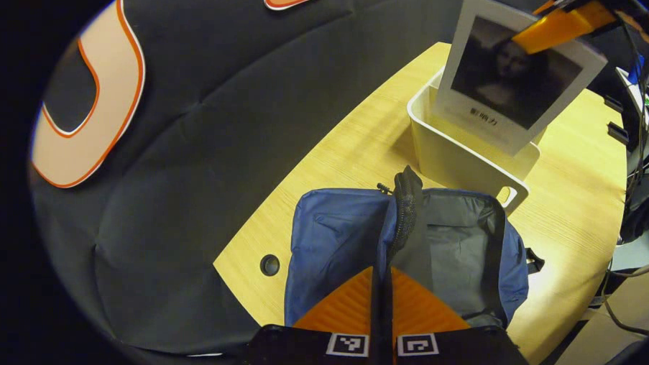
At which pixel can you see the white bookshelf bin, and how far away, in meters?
(453, 158), 0.331 meters

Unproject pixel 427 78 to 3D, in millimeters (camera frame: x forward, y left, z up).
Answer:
(604, -308, 378)

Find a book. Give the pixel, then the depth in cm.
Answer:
[515, 78], 15.5 cm

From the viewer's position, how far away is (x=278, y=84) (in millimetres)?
375

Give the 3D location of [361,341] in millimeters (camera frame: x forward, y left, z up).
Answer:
(65, -10, -67)

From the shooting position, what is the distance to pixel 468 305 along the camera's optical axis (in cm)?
24.0

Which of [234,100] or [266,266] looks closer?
[234,100]

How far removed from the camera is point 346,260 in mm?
330

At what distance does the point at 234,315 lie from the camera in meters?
0.503

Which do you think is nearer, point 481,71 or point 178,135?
point 481,71

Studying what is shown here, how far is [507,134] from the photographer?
23.5 cm

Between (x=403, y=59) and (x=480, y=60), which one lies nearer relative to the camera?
(x=480, y=60)

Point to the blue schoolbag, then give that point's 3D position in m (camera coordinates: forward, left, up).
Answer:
(335, 240), at (0.355, -0.015, -0.104)

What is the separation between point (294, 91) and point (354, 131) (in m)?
0.231

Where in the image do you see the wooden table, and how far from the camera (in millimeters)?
(361,132), 584 millimeters

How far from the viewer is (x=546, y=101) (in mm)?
143

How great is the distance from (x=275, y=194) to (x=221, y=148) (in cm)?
23.0

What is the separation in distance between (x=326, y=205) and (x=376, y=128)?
0.310m

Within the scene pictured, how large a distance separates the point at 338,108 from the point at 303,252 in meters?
0.414

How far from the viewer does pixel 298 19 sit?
29.0cm

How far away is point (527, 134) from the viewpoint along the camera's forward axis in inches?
8.01
